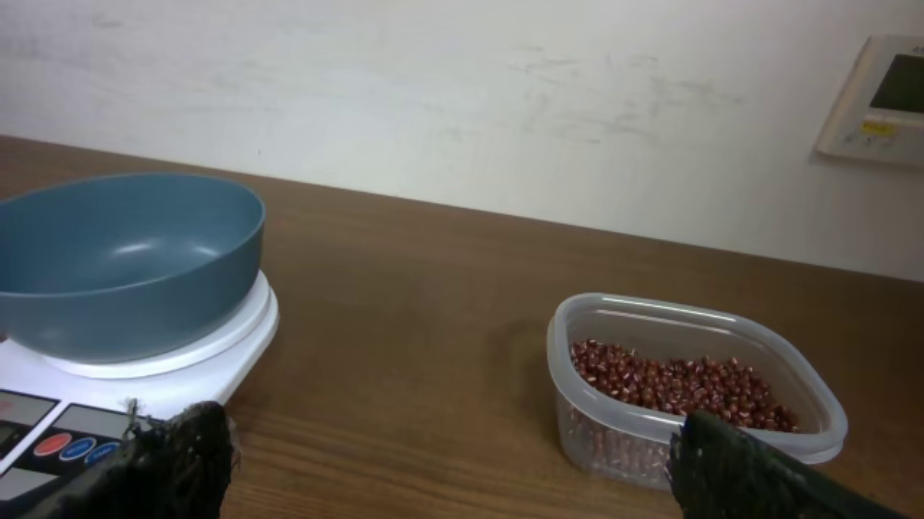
Taking leftward in the camera view as positive, is the sideways position of the red round button seen at (55, 441) minus that of the gripper negative or positive?
[1] negative [2] positive
Answer: [2] positive
Which way should the gripper move sideways to bump into the red round button seen at (55, 441), left or right, from the camera's view?
[1] left [2] right
Answer: [1] left
Which half of the photo would a careless crop have to discard to lose the part of the scale seen at (62, 395), left or right?
[1] right [2] left
Answer: [2] left
